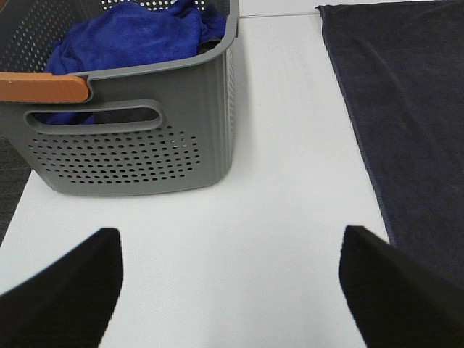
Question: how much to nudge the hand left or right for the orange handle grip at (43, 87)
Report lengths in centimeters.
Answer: left 14.4

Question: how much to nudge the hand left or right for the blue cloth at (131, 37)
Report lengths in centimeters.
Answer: left 12.3

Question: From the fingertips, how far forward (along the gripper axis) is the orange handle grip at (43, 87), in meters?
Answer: 0.185

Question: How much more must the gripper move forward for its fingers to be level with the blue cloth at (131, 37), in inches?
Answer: 15.5

